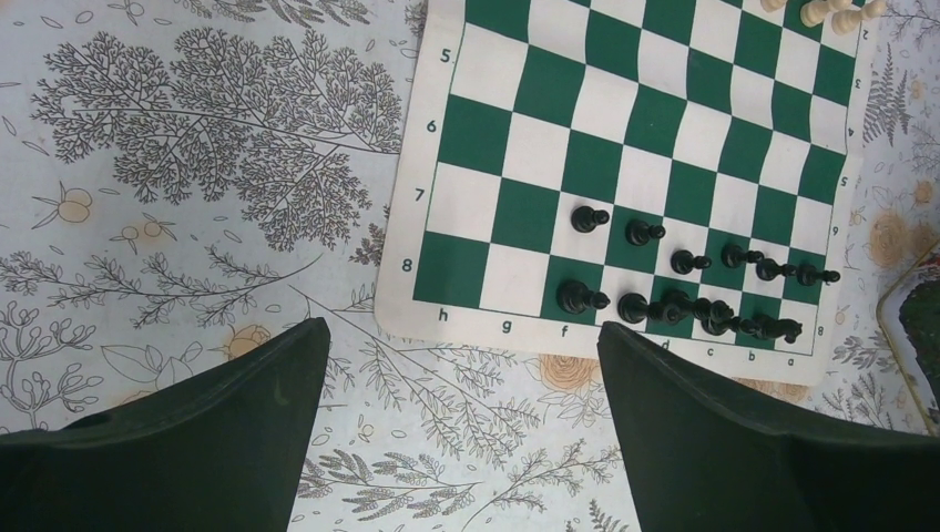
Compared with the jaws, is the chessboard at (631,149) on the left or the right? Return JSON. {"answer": "right"}
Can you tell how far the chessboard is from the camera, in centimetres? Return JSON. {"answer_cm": 29.0}
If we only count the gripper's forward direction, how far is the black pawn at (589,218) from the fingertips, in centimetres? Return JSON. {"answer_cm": 11.9}
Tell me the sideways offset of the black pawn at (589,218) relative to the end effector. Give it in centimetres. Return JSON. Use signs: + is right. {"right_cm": 6.9}
